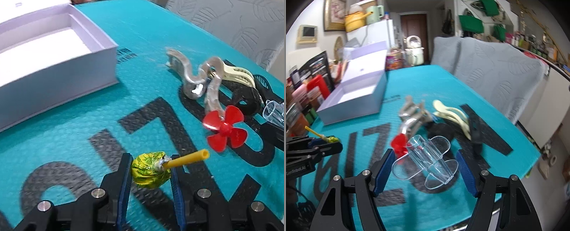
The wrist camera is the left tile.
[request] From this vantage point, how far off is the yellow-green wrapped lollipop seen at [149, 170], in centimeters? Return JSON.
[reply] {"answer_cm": 10.7}
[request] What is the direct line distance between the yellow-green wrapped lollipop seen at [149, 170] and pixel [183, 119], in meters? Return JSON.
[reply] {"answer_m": 0.121}
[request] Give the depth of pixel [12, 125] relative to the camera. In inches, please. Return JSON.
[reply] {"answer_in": 6.9}
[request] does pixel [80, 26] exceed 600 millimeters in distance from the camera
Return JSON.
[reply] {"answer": false}
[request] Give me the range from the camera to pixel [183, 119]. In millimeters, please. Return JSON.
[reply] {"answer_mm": 216}
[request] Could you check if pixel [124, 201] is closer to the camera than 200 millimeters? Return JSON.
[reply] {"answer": true}
